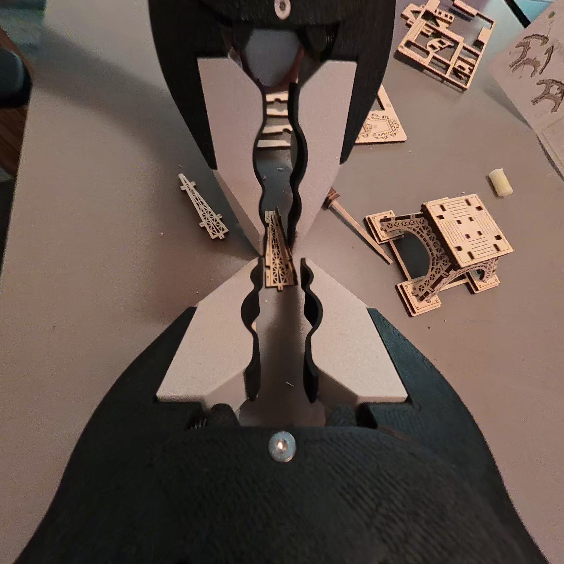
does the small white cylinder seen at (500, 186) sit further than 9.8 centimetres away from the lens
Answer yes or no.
Yes
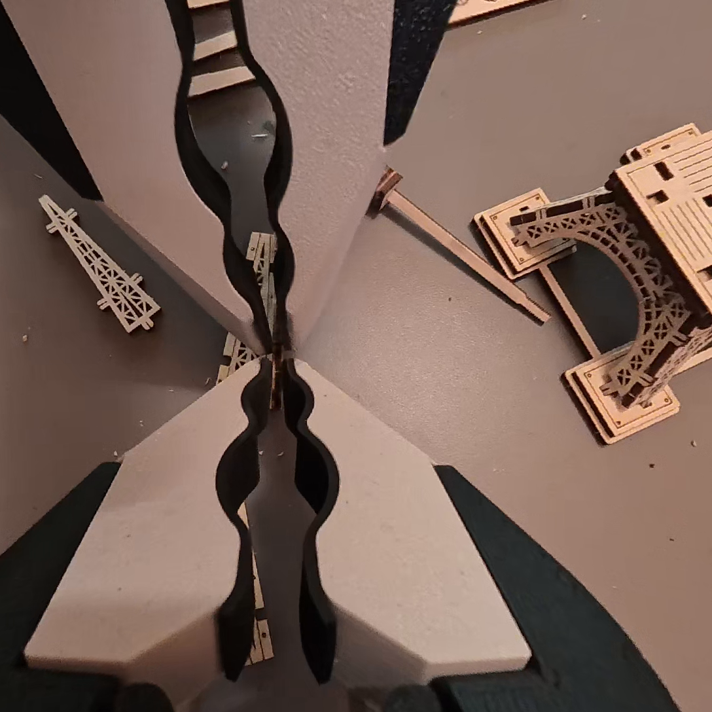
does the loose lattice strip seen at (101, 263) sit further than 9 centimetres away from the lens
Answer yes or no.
Yes
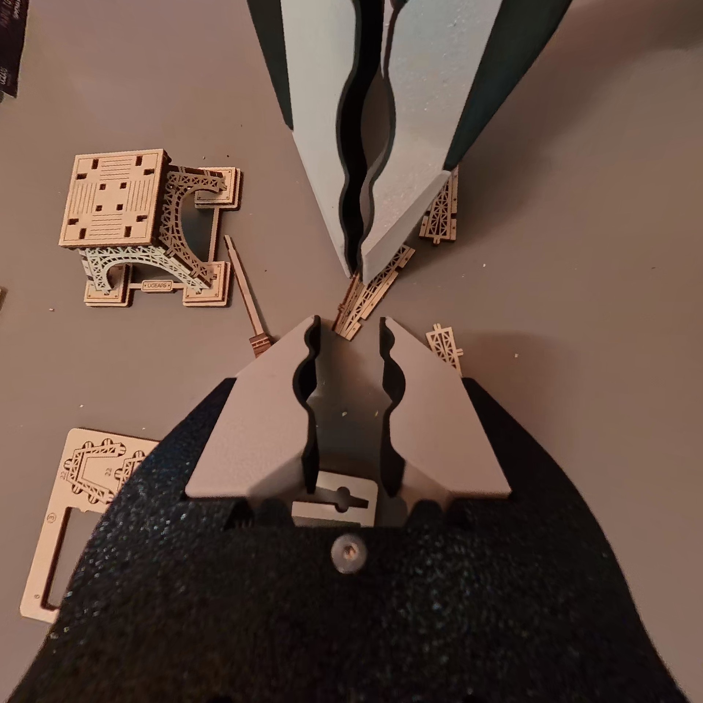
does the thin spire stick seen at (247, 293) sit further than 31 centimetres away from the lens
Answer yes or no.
No
